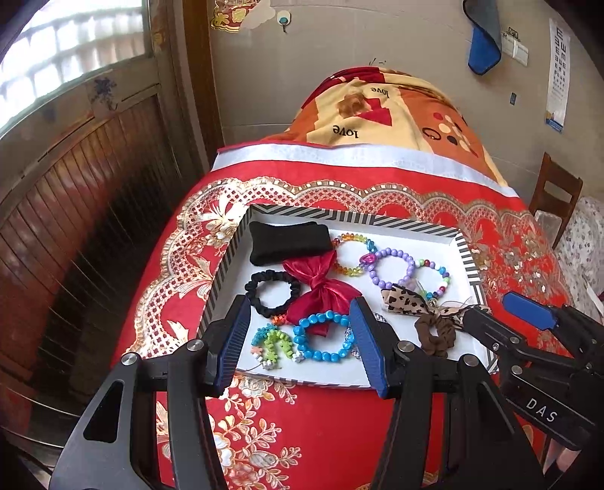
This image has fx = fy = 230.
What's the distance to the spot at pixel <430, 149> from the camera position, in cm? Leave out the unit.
38.8
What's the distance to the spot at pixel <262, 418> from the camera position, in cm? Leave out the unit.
17.9
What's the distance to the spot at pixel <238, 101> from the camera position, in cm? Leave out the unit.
60.5
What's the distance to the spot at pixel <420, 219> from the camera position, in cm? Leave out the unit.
34.7
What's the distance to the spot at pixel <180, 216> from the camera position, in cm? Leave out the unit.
35.7
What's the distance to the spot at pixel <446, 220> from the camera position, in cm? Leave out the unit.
34.9
